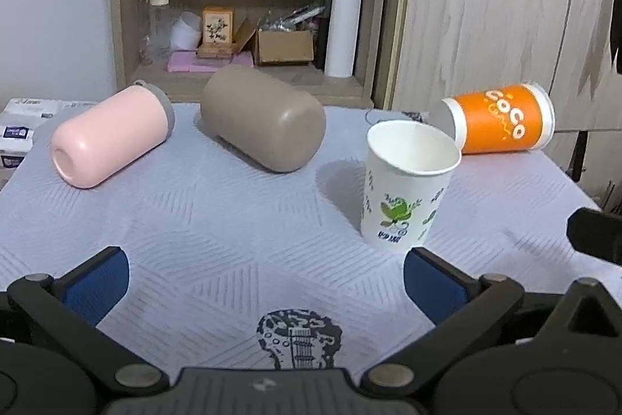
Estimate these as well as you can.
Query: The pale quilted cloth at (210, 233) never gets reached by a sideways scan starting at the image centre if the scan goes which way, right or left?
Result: right
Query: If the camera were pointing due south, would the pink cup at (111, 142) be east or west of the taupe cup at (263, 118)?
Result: east
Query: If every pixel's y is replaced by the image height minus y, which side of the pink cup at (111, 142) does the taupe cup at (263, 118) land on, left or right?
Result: right
